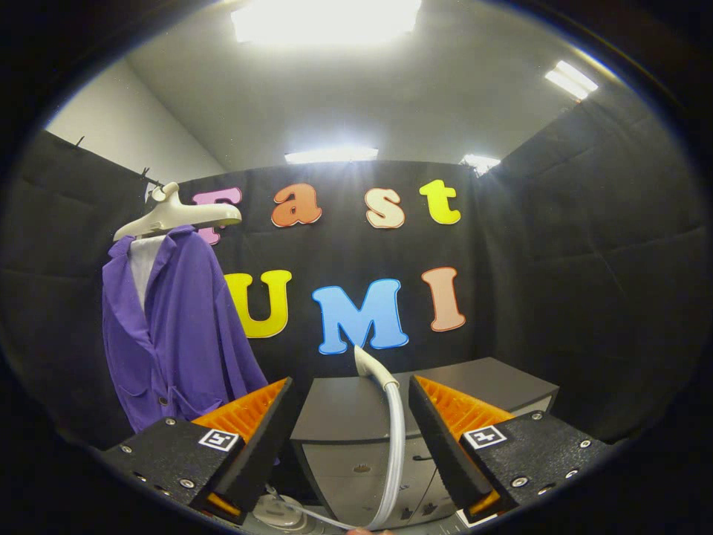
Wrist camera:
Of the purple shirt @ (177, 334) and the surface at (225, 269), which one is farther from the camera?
the surface at (225, 269)
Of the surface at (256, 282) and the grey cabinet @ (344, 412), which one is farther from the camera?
the surface at (256, 282)
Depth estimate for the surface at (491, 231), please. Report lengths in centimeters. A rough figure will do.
approx. 103 cm
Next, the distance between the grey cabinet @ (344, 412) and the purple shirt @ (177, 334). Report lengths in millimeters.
approx. 353 mm
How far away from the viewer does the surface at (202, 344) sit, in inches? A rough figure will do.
approx. 14 in
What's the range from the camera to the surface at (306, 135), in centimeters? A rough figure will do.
approx. 259 cm
